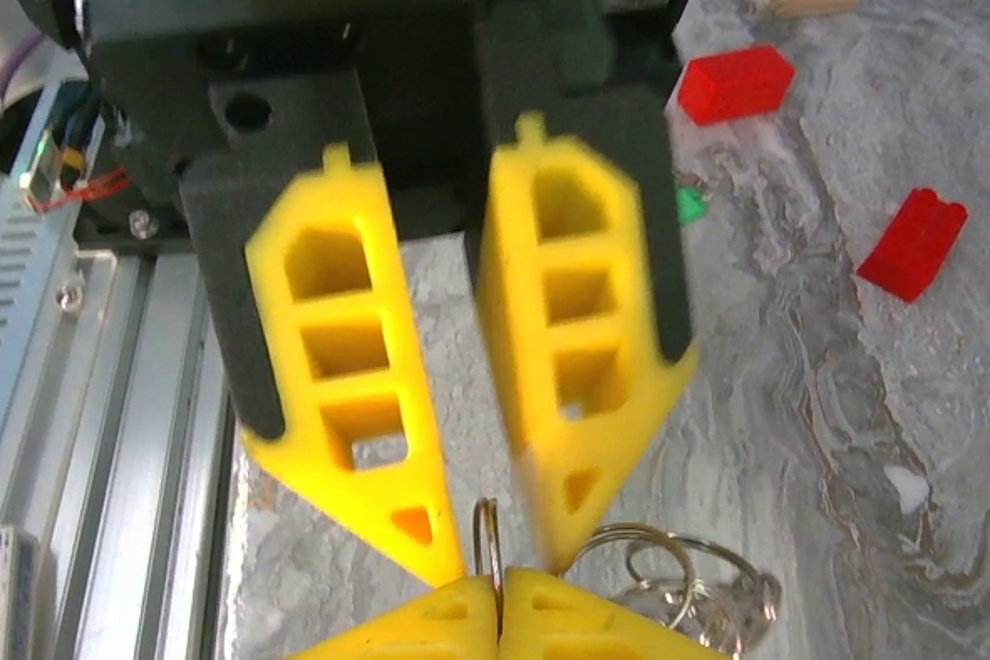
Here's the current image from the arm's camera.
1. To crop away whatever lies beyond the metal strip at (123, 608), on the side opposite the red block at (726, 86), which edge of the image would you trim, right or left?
left
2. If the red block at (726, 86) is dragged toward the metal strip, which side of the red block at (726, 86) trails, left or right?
right
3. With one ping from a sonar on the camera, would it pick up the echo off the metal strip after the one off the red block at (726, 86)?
no
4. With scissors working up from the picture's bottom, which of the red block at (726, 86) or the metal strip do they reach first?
the metal strip
